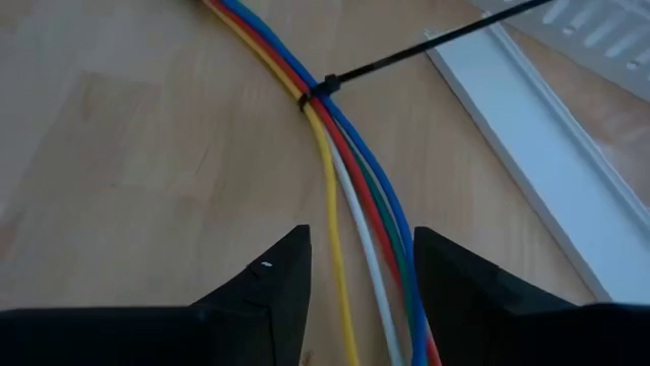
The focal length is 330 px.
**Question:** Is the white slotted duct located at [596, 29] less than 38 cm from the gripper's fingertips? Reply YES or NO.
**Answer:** YES

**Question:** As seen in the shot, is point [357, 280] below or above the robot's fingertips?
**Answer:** below

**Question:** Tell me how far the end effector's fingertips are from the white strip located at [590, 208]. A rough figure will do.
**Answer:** 0.15 m

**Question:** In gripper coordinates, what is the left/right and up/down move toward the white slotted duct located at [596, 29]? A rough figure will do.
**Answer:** right 0.15 m; up 0.07 m

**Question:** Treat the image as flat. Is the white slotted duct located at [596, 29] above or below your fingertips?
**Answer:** above

